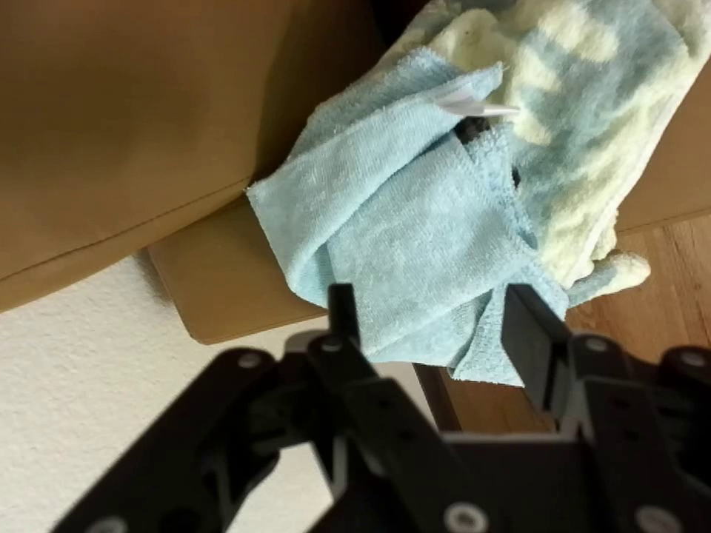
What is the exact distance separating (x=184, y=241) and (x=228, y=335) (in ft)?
0.26

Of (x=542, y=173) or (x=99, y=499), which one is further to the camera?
(x=542, y=173)

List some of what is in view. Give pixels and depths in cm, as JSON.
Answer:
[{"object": "pale blue cloth", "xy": [414, 221], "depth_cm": 28.2}, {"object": "yellow-and-grey cloth", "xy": [598, 96], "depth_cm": 27.2}]

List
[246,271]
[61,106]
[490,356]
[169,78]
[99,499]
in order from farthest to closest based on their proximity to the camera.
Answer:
[246,271] > [490,356] > [169,78] > [61,106] > [99,499]

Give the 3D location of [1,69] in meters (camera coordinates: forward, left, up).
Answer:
(0.231, 0.154, 0.086)

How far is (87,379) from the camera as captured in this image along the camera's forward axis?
15.30 inches

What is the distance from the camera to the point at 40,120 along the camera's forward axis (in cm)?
24.1

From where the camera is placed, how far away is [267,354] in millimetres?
121

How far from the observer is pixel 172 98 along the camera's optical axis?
28.3cm

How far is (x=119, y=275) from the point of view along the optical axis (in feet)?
1.44

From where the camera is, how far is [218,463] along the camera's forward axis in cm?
9.5

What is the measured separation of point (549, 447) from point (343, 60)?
0.38 m

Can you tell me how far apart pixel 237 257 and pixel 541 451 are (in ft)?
1.02

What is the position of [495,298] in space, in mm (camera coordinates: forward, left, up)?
(302, -77, -18)

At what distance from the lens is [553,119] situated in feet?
0.93

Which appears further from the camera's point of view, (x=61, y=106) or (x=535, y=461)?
(x=61, y=106)

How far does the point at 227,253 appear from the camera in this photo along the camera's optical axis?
1.255 feet

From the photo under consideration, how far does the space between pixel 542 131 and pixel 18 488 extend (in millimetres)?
372
